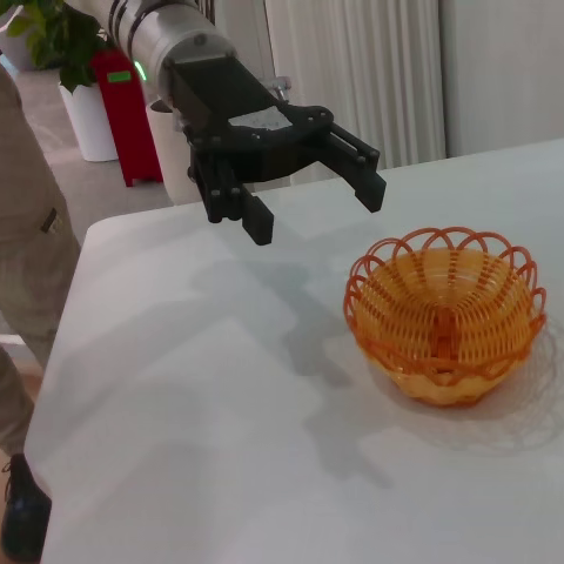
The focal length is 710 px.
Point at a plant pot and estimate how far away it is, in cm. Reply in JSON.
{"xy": [85, 106], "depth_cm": 303.4}
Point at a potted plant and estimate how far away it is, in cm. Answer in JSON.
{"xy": [59, 44], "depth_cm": 303.4}
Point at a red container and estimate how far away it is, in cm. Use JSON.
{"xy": [116, 75], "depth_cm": 273.5}
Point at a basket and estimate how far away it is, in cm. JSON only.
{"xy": [445, 304], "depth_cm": 47.9}
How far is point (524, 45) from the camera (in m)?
1.401
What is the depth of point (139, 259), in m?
0.650
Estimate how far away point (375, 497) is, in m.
0.354
